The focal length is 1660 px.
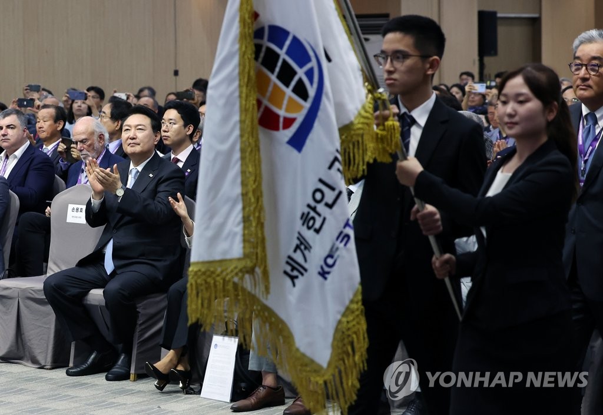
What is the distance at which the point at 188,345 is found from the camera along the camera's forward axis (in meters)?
9.22

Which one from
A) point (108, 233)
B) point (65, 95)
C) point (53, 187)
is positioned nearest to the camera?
point (108, 233)

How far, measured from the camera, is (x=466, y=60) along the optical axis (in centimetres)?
3180

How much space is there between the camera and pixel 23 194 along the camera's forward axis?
1254 cm

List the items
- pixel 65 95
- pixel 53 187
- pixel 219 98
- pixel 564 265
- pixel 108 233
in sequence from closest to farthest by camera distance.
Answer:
pixel 219 98, pixel 564 265, pixel 108 233, pixel 53 187, pixel 65 95

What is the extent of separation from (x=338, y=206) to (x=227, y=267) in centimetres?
42

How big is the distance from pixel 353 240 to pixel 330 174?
0.68 ft

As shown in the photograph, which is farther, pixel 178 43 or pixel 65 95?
pixel 178 43

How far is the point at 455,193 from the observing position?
4619mm

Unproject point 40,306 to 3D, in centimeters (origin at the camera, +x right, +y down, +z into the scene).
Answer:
(-165, 63, 1053)

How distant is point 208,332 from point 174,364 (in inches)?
12.9

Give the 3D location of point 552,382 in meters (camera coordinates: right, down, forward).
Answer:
(0.68, 0.47, 4.49)

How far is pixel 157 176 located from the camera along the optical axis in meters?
9.91

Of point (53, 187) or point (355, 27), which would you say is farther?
point (53, 187)

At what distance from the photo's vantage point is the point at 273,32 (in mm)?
4792

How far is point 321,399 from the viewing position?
15.6ft

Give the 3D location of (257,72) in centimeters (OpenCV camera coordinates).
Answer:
(-13, -39, 480)

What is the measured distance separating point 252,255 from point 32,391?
4910 millimetres

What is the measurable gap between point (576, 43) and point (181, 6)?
22.6 m

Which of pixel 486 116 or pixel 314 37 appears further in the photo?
pixel 486 116

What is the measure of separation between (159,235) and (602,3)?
1031 inches

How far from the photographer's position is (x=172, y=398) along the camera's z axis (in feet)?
29.1

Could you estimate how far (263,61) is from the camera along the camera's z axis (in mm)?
4796
